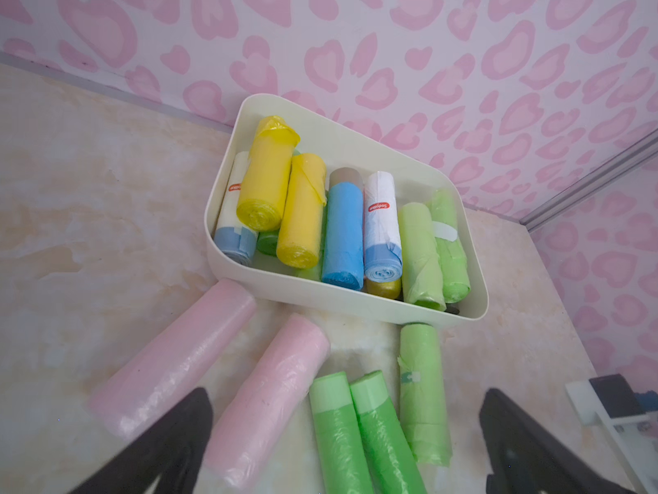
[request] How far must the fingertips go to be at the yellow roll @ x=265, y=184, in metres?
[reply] About 0.234 m.
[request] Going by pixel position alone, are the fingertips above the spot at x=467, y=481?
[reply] Yes.
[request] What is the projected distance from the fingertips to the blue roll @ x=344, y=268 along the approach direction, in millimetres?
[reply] About 180 mm.
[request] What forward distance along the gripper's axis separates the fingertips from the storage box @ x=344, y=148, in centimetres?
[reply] About 39.3 cm.
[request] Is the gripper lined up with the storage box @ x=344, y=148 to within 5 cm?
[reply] Yes.
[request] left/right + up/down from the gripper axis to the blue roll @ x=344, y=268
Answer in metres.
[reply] 0.001 m left; 0.058 m down.
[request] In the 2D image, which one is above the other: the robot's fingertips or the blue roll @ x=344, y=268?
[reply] The blue roll @ x=344, y=268.
